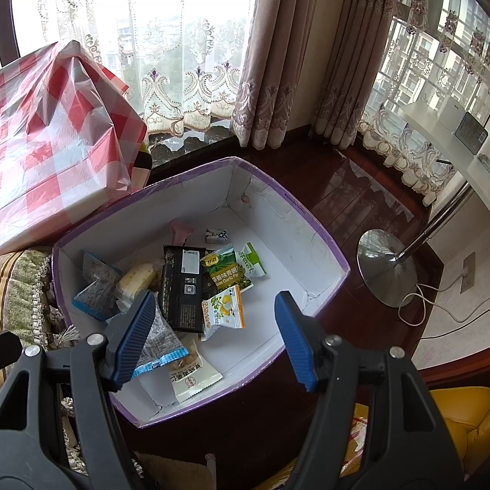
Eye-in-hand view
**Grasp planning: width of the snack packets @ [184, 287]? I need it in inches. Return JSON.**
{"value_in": 2.3}

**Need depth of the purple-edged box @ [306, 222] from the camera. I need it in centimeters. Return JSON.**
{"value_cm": 30.4}

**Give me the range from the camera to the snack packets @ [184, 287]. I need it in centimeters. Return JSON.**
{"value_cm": 31.4}

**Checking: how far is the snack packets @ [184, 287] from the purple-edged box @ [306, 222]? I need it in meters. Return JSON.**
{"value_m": 0.191}

